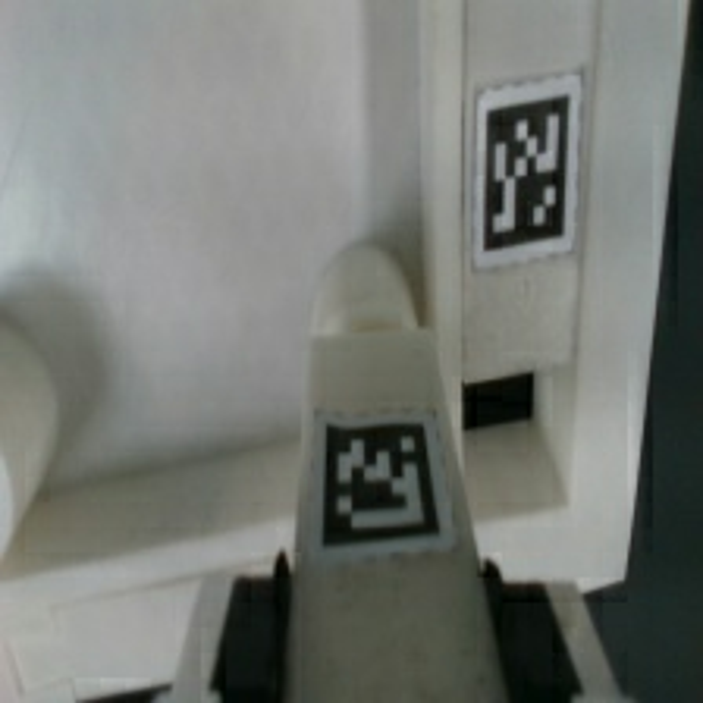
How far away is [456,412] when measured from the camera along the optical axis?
5.39 inches

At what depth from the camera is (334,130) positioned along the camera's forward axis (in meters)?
0.14

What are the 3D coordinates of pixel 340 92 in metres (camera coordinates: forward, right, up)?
(0.141, -0.005, 0.040)

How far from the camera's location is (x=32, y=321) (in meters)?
0.15

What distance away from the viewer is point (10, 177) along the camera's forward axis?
0.14 metres

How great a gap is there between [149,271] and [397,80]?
3.16 inches

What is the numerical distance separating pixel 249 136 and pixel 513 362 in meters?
0.08

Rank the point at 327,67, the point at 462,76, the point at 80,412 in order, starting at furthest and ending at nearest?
the point at 80,412
the point at 327,67
the point at 462,76

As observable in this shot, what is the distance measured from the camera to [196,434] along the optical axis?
0.534 ft

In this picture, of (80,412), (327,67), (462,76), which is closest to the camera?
(462,76)

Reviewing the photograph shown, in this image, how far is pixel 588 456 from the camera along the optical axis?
142 millimetres

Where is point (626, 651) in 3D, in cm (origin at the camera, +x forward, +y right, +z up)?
(19.9, 10.8, -6.9)

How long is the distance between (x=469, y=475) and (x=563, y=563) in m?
0.03

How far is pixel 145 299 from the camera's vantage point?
0.15 metres

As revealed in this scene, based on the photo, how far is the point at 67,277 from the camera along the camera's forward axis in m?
0.15

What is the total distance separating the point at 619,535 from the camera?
0.15 m

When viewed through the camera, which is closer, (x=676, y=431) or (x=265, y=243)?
(x=265, y=243)

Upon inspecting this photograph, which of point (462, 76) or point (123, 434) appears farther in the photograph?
point (123, 434)

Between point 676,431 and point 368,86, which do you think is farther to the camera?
point 676,431

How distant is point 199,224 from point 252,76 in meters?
0.03

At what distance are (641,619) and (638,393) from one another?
0.280 ft

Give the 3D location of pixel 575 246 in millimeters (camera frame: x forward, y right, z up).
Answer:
(127, 56, 14)

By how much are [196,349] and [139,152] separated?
3.7 centimetres
